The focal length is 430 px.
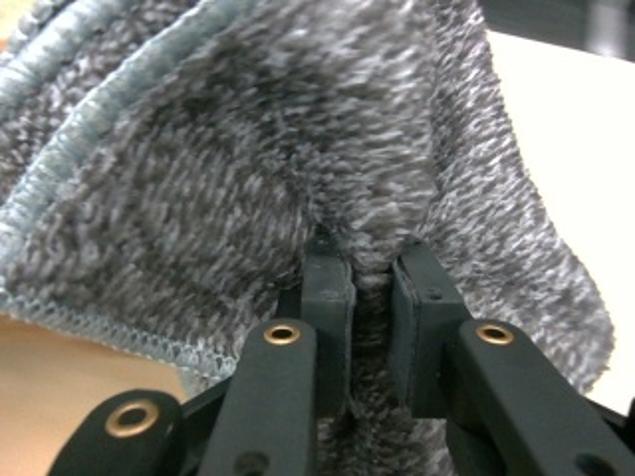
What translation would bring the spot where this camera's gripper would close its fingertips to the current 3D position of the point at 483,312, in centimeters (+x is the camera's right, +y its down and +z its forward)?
(3.5, 1.4, 0.6)

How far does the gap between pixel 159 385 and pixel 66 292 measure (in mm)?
143

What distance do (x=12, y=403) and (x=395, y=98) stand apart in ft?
0.744

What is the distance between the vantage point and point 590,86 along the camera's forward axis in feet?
1.198

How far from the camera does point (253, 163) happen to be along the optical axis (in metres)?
0.090

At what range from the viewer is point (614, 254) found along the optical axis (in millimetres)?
269

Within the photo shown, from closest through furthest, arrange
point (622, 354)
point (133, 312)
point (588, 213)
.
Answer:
1. point (133, 312)
2. point (622, 354)
3. point (588, 213)

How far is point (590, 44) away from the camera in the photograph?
1531 millimetres

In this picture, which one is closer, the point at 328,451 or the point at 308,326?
the point at 308,326

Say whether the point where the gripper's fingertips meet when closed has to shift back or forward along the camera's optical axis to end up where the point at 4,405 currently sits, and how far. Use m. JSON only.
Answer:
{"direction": "forward", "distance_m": 0.092}

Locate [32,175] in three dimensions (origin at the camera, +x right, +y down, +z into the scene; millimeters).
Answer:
(-52, -11, 78)

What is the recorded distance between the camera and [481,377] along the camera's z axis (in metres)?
0.061

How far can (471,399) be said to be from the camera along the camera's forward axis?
0.065m

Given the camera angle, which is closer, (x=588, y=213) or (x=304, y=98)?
(x=304, y=98)

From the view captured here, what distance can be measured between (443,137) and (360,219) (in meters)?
0.033

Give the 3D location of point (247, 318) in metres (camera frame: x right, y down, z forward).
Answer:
(-0.017, 0.020, 0.107)

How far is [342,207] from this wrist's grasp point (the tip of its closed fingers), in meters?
0.026

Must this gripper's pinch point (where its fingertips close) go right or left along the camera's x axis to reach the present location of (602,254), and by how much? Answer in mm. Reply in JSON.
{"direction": "right", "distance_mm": 169}

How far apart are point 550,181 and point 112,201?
0.300 m

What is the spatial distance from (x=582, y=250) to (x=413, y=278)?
0.785ft

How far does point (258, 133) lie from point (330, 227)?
25mm

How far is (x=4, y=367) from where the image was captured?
0.213 metres

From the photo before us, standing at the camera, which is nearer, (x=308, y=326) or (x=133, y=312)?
(x=308, y=326)

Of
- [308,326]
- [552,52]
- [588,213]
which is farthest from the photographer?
[552,52]

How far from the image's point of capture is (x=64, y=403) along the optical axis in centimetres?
20.6

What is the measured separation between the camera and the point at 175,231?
91mm

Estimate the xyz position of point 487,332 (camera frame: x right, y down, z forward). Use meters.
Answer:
(0.028, 0.016, 0.071)
